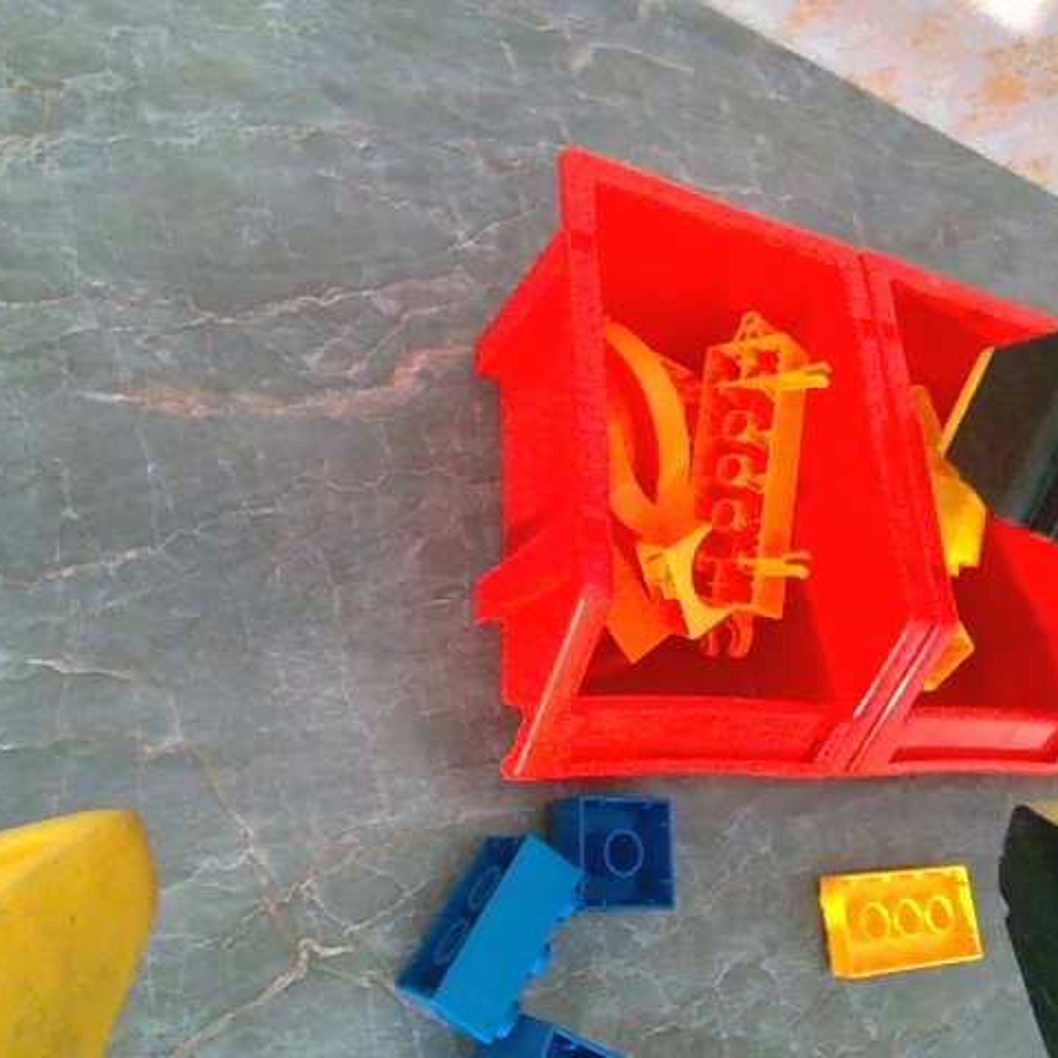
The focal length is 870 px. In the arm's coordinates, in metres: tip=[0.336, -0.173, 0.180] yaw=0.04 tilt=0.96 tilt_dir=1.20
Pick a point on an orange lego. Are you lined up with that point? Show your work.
Orange lego: at (891, 920)
Spot straight below the gripper: (269, 878)
Gap right in the picture ≈ 0.211 m
Gap up in the picture ≈ -0.014 m
Picture right, in the arm's axes = (cos(yaw), sin(yaw)) = (cos(0.04), sin(0.04)) = (0.999, 0.040)
Picture up, in the arm's axes = (-sin(yaw), cos(yaw)) = (-0.040, 0.999)
Move = gap right * picture right + gap up * picture up = 0.211 * (0.999, 0.040) + (-0.014) * (-0.040, 0.999) = (0.211, -0.006) m
New position = tip + move = (0.336, -0.173) + (0.211, -0.006) = (0.547, -0.179) m
Length of the move = sqrt(0.211^2 + (-0.006)^2) = 0.211 m
Lined up (within 0.02 m)? 0.211 >= 0.02, so no
